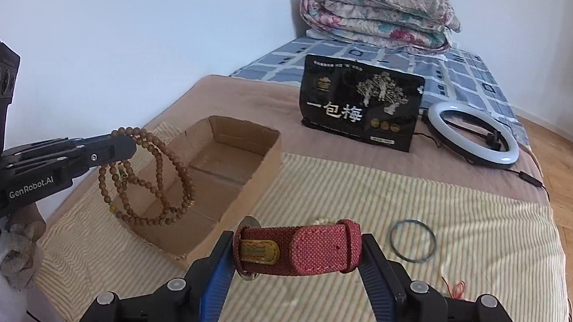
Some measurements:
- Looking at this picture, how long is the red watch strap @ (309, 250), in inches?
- 2.0 inches
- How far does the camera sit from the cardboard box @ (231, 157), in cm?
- 45.2 centimetres
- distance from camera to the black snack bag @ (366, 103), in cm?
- 44.9 centimetres
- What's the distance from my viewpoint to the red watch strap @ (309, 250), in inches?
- 3.5 inches
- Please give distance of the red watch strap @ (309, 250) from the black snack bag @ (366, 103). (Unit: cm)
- 41.3 centimetres
